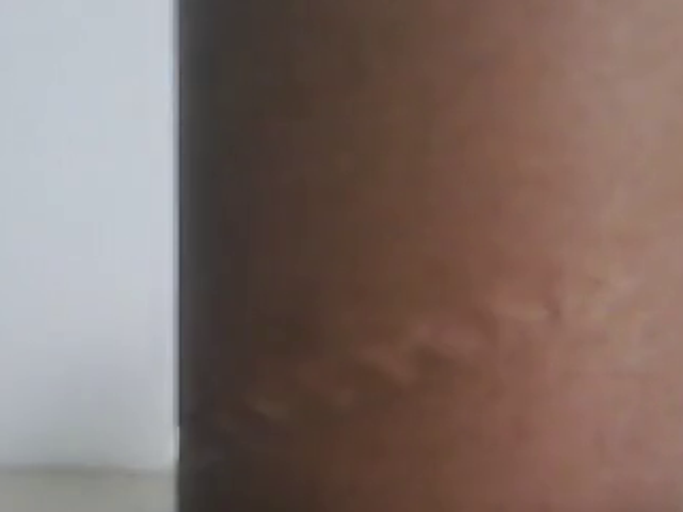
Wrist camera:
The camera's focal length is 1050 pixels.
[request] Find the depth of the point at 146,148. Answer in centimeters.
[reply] ~79 cm
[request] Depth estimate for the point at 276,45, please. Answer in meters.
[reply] ~0.08 m
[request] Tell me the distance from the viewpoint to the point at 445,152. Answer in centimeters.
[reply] ~7 cm
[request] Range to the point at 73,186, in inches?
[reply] ~31 in
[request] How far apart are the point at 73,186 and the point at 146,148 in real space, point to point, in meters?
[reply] ~0.06 m
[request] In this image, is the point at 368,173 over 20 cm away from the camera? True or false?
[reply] false
